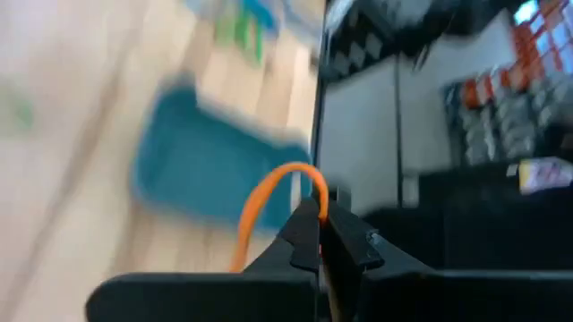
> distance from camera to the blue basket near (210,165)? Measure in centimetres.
28 cm
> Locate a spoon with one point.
spoon not found
